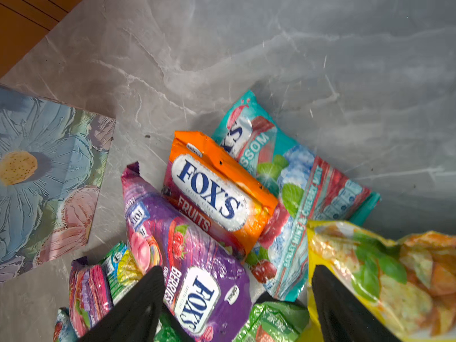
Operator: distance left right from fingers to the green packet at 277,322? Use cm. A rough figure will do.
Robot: 4 right
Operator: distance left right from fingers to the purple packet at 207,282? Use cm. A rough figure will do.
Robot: 3 left
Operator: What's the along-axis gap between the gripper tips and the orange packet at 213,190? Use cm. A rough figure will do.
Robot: 9
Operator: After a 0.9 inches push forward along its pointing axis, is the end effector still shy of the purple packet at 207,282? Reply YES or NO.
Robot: YES
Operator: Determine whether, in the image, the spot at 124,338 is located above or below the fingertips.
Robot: below
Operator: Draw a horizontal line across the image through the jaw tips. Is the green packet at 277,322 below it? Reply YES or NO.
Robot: YES
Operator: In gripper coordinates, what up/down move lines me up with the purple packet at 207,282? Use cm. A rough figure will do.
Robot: 7 down
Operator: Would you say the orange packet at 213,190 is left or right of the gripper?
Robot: left
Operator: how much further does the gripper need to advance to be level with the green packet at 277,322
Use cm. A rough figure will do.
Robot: 4
